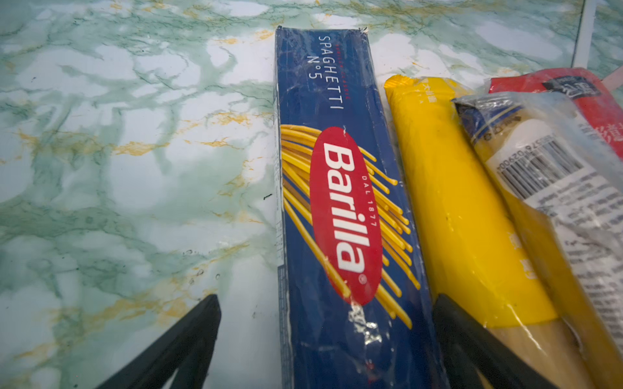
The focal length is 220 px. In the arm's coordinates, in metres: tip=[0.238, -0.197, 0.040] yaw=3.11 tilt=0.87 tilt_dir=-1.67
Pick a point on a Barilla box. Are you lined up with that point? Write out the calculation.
Barilla box: at (336, 202)
Spot straight below the gripper: (323, 305)
Error right in the picture ≈ 0.007 m
Error up in the picture ≈ 0.043 m
Picture right, in the arm's axes = (cos(yaw), sin(yaw)) = (cos(3.11), sin(3.11)) = (-1.000, 0.032)
Picture up, in the arm's axes = (-sin(yaw), cos(yaw)) = (-0.032, -1.000)
Move = error right · picture right + error up · picture up = 0.007 · (-1.000, 0.032) + 0.043 · (-0.032, -1.000) = (-0.008, -0.043) m
Goal = tip + move = (0.238, -0.197) + (-0.008, -0.043) = (0.230, -0.240) m
Distance to move = √((-0.008)² + (-0.043)²) = 0.044 m
Lined up (within 0.02 m)? 0.044 ≥ 0.02, so no
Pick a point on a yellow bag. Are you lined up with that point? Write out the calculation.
Yellow bag: at (455, 219)
Spot straight below the gripper: (323, 305)
Error right in the picture ≈ 0.072 m
Error up in the picture ≈ 0.037 m
Picture right, in the arm's axes = (cos(yaw), sin(yaw)) = (cos(3.11), sin(3.11)) = (-1.000, 0.032)
Picture up, in the arm's axes = (-sin(yaw), cos(yaw)) = (-0.032, -1.000)
Move = error right · picture right + error up · picture up = 0.072 · (-1.000, 0.032) + 0.037 · (-0.032, -1.000) = (-0.073, -0.035) m
Goal = tip + move = (0.238, -0.197) + (-0.073, -0.035) = (0.165, -0.232) m
Distance to move = √((-0.073)² + (-0.035)²) = 0.081 m
Lined up (within 0.02 m)? 0.081 ≥ 0.02, so no
